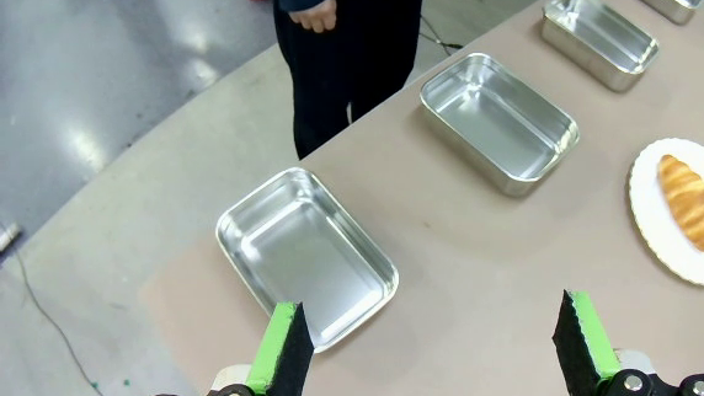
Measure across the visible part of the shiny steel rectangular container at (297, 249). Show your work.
True span ≈ 13.2 cm
Edge pixels: (258, 299), (351, 217)
Apparent span = √((351 - 258)² + (299 - 217)²) = 124 px
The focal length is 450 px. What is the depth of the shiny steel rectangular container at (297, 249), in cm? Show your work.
Depth = focal length × true span / apparent span = 450 × 13.2 / 124 = 47.9 cm
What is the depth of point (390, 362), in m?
0.443
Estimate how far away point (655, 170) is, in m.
0.541
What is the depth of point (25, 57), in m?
1.967
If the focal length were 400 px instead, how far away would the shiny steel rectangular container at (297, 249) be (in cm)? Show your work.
Depth = focal length × true span / apparent span = 400 × 13.2 / 124 = 42.6 cm
